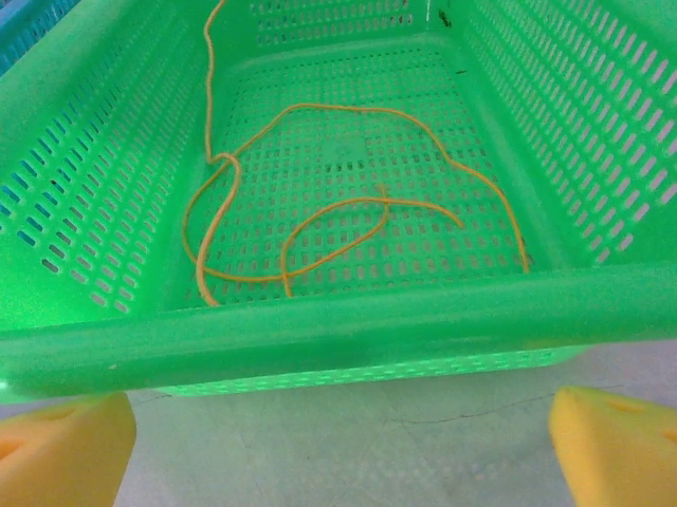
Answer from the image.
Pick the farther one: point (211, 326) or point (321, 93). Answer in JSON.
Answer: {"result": "point (321, 93)"}
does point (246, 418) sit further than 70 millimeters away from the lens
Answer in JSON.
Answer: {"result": true}
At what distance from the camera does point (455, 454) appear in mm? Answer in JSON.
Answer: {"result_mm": 147}
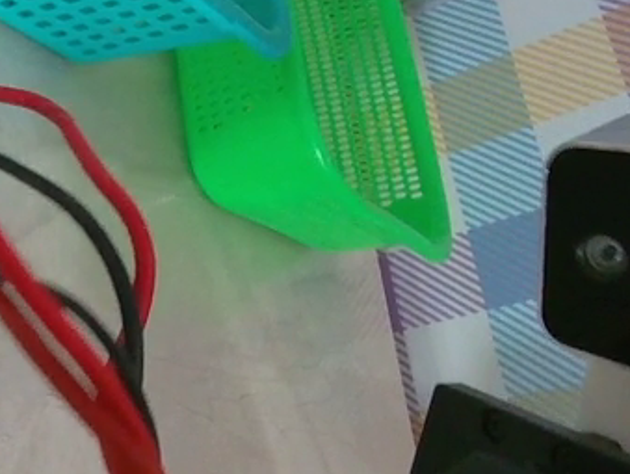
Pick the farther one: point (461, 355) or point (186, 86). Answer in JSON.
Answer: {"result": "point (461, 355)"}
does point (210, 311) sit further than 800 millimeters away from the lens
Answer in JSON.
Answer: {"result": false}
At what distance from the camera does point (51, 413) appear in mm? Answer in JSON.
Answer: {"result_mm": 283}
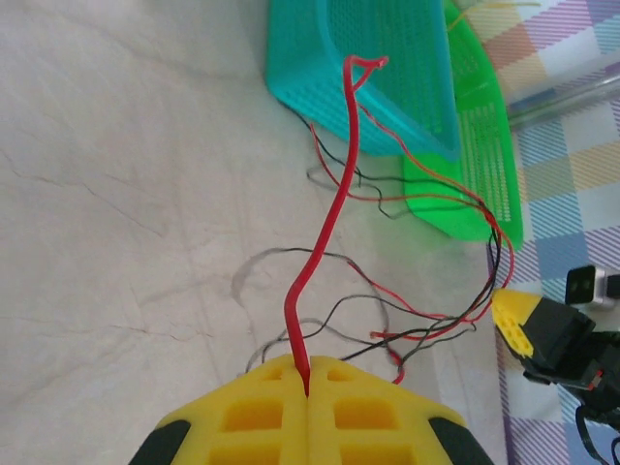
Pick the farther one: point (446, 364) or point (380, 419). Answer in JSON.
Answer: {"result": "point (446, 364)"}
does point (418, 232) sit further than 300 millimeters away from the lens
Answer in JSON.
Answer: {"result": true}
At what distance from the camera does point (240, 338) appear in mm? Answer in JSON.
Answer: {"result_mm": 305}
